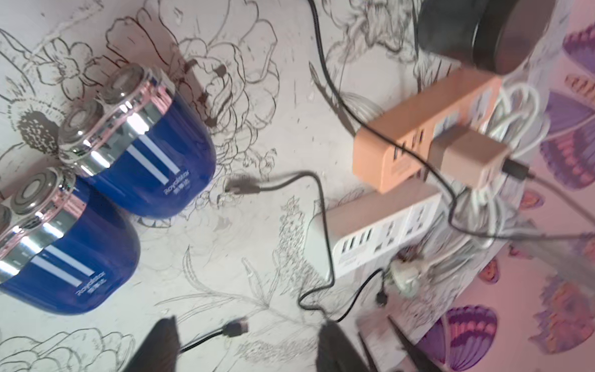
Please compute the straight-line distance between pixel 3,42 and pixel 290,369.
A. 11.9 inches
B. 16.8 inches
B

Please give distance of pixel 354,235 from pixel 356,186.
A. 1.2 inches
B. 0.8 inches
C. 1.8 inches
C

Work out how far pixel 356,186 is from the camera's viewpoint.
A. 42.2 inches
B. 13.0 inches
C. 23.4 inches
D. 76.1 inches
B

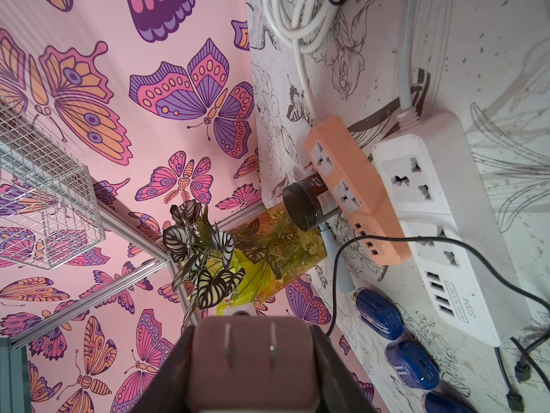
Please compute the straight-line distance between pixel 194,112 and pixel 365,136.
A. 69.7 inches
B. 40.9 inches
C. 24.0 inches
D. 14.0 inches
D

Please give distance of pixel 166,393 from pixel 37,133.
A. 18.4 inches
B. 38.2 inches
A

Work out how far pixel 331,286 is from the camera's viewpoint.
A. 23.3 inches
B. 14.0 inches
A

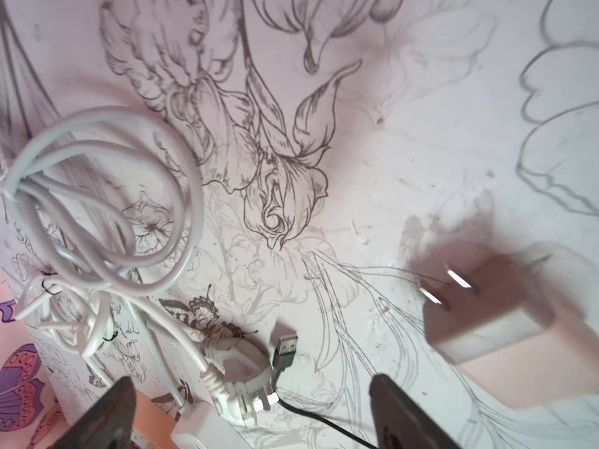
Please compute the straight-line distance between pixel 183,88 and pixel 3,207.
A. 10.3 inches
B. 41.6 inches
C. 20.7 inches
A

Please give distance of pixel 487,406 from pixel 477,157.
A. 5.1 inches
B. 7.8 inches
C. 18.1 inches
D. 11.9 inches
A

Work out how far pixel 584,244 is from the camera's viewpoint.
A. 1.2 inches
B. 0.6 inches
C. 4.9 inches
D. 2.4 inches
C

